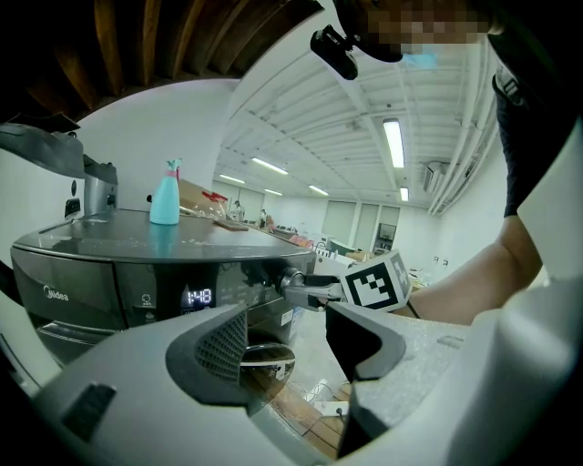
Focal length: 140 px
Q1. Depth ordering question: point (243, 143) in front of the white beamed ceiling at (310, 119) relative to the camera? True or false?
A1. False.

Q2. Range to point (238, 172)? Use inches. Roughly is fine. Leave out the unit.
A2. 197

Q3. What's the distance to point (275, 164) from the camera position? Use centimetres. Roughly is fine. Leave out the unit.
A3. 433

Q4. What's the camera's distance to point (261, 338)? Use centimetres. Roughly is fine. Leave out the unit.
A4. 23

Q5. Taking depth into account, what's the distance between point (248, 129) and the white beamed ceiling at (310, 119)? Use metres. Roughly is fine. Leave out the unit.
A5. 1.43

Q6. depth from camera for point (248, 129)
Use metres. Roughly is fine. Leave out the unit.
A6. 2.53

